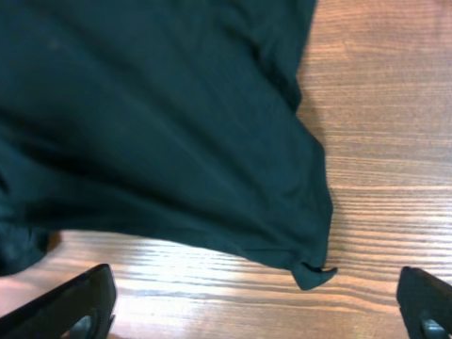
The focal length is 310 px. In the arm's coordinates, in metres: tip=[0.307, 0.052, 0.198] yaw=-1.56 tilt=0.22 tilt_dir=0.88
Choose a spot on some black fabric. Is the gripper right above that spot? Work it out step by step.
Black fabric: pixel (138, 137)
Going straight down, the gripper lands at: (299, 147)
Offset right in the picture ≈ -0.173 m
Offset up in the picture ≈ 0.001 m
Picture right, in the arm's axes = (cos(yaw), sin(yaw)) = (cos(-1.56), sin(-1.56)) = (0.011, -1.000)
Picture up, in the arm's axes = (-sin(yaw), cos(yaw)) = (1.000, 0.011)
Move = offset right * picture right + offset up * picture up = -0.173 * (0.011, -1.000) + 0.001 * (1.000, 0.011) = (-0.001, 0.173) m
New position = tip + move = (0.307, 0.052) + (-0.001, 0.173) = (0.306, 0.225) m
Length of the move = sqrt((-0.001)^2 + 0.173^2) = 0.173 m
Lined up (within 0.02 m)? 0.173 >= 0.02, so no
